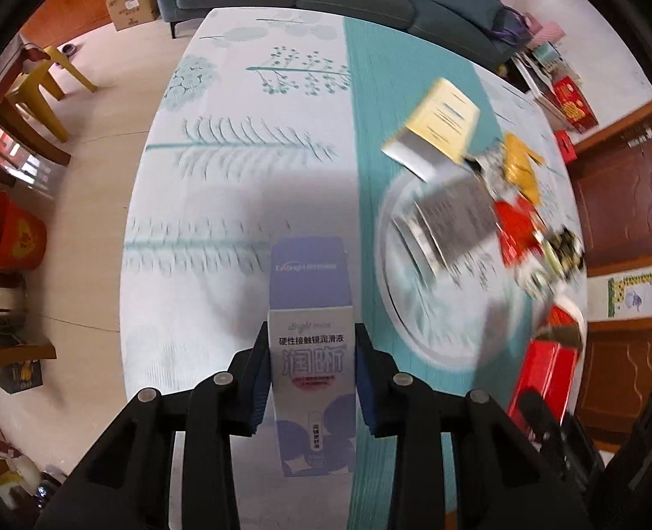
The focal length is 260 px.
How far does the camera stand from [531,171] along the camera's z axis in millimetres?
218

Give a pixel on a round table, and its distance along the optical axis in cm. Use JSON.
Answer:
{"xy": [246, 197], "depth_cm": 17.1}

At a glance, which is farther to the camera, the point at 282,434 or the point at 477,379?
the point at 477,379

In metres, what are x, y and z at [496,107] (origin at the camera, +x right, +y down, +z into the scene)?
(0.251, -0.226, 0.268)

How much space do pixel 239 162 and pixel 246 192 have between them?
0.025 m

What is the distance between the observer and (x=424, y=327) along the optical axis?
0.187 metres

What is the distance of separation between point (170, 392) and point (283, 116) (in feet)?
0.736

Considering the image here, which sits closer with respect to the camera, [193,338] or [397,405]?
[397,405]

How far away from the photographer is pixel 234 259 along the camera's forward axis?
163 mm

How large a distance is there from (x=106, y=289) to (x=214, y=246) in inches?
3.82

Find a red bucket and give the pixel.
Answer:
[12,239]

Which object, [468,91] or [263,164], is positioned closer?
[263,164]

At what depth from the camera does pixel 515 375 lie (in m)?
0.208

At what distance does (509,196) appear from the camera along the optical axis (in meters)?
0.215

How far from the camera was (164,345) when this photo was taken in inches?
5.66

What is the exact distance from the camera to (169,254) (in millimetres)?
153

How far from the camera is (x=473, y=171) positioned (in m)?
0.216

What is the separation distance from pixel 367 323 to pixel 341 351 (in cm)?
8.3

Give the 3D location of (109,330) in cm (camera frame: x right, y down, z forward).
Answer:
(-15.4, 4.9, 13.5)
